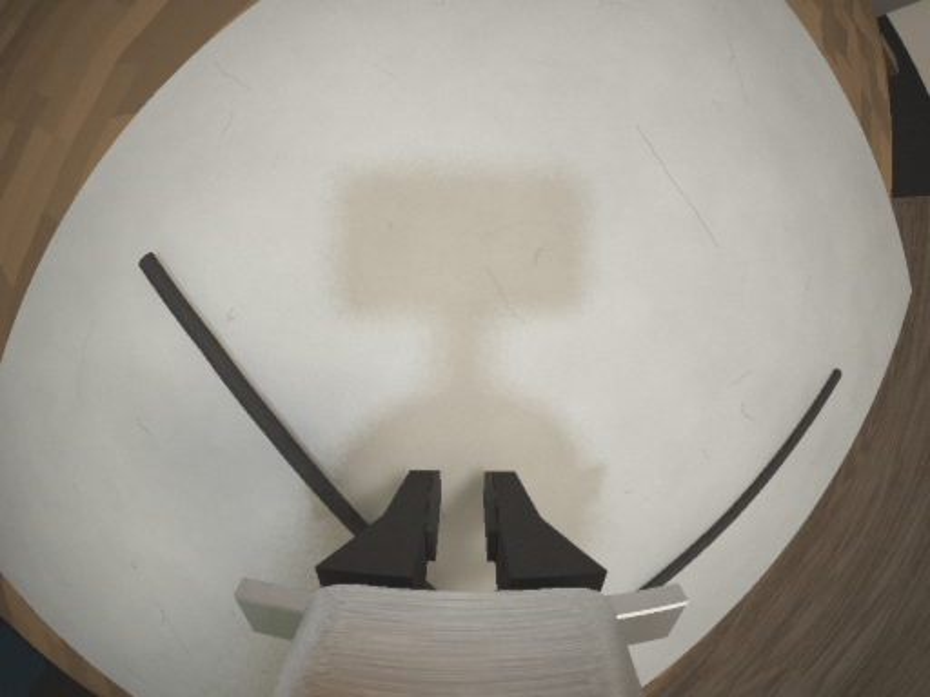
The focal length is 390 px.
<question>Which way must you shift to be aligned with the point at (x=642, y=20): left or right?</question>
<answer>right</answer>
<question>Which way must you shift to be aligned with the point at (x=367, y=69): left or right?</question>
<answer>left</answer>
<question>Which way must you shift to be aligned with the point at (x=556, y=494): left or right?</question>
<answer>right</answer>
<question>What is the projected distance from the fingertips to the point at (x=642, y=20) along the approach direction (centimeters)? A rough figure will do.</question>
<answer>3 cm</answer>
